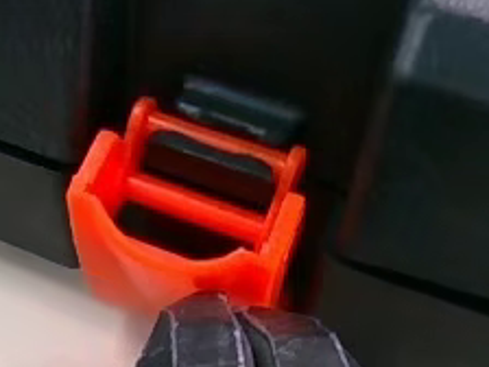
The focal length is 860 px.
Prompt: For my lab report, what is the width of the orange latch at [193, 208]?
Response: About 2.6 cm.

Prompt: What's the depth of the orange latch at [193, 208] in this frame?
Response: About 10.0 cm.

